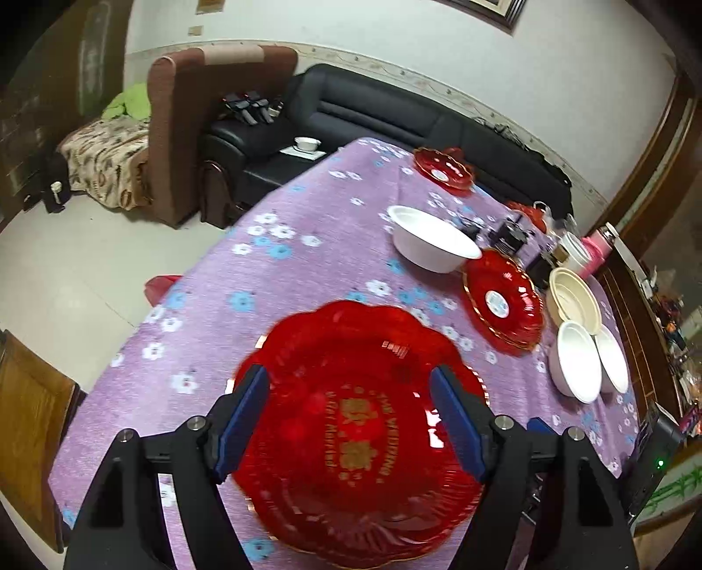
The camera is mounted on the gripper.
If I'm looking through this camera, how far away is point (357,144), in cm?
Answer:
Its depth is about 56.3 centimetres.
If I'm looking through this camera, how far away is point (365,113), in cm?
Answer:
Its depth is about 122.1 centimetres.
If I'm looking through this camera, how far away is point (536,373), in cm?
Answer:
Its depth is about 30.0 centimetres.
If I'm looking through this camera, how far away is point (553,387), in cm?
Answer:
Its depth is about 29.5 centimetres.
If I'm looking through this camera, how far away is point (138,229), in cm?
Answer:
Its depth is about 113.5 centimetres.
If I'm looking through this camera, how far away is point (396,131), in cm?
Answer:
Its depth is about 123.4 centimetres.
